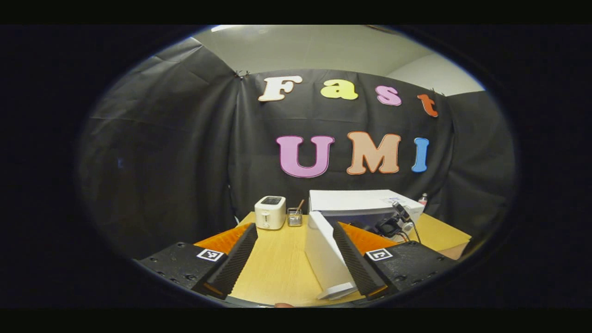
[request] Check whether the distance from the camera to the spot at pixel (283, 118) is below 100 centimeters. (yes/no)
[reply] yes
[request] Check whether the distance from the camera to the spot at pixel (185, 197) is below 20 centimeters. (yes/no)
[reply] no
[request] Check whether the distance from the camera to the spot at pixel (317, 123) is below 100 centimeters. (yes/no)
[reply] yes
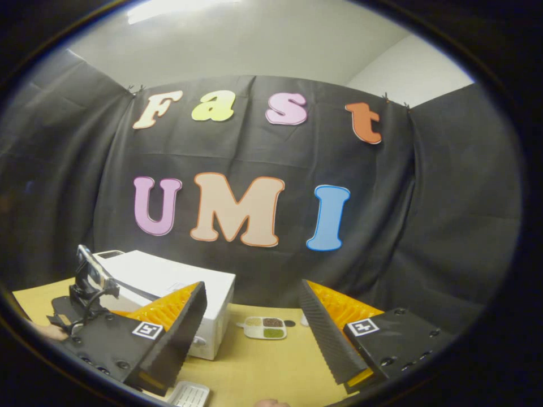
[request] Check whether the distance from the camera to the spot at pixel (271, 251) is below 30 centimeters. (yes/no)
[reply] no
[request] Check whether the distance from the camera to the spot at pixel (242, 198) is below 150 centimeters. (yes/no)
[reply] yes
[request] Check whether the distance from the camera to the spot at pixel (319, 101) is below 60 centimeters. (yes/no)
[reply] no
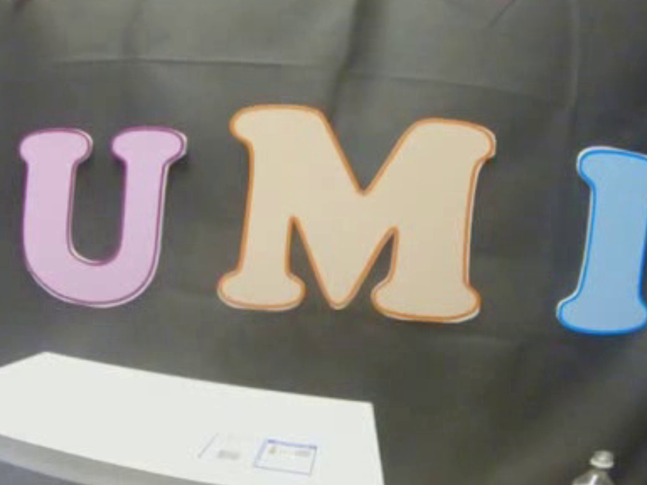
[request] Check whether the distance from the camera to the spot at pixel (396, 96) is below 45 centimeters. (yes/no)
[reply] no
[request] Check whether the distance from the camera to the spot at pixel (14, 142) is below 37 centimeters. (yes/no)
[reply] no
[request] Check whether the distance from the camera to the spot at pixel (292, 250) is below 90 centimeters. (yes/no)
[reply] yes
